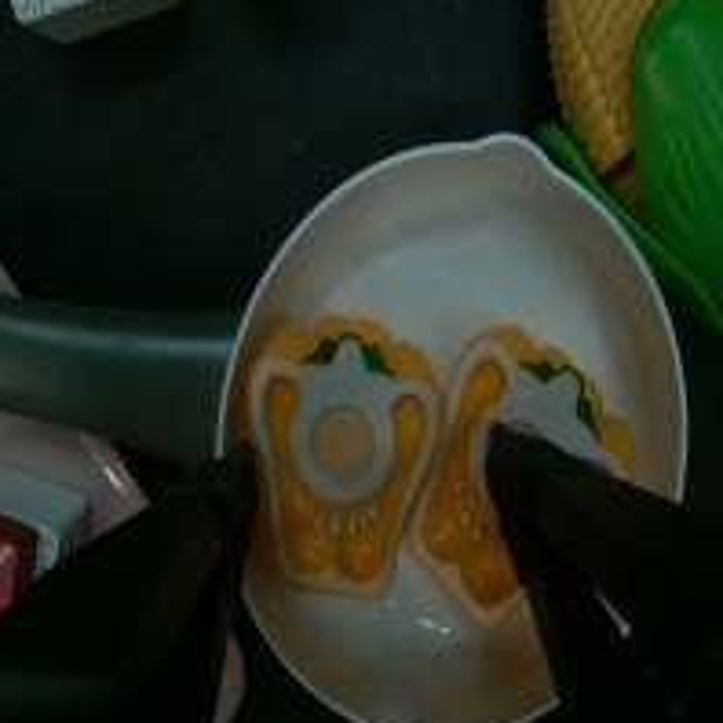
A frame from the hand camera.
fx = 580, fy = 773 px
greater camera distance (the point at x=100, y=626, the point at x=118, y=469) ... the point at x=118, y=469
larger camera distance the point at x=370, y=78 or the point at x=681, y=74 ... the point at x=370, y=78
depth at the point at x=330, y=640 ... 15.0 centimeters
